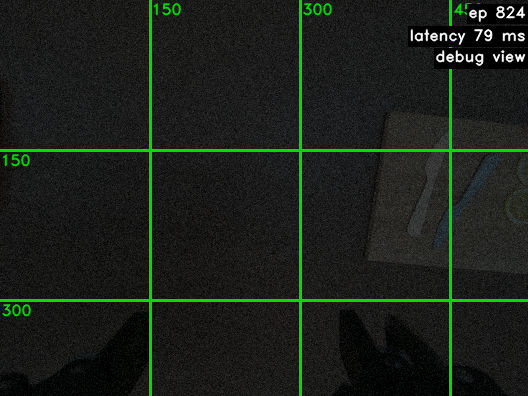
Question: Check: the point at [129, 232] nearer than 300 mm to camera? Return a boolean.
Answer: False

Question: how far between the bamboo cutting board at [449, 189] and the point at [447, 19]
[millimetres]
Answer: 259 mm

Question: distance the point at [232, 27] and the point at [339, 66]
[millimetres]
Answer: 169 mm

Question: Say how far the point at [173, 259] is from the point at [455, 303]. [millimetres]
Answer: 487 mm

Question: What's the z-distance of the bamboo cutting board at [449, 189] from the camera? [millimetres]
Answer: 505 mm

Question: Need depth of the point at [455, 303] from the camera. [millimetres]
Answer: 548 mm

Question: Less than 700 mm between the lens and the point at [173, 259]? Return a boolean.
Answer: True

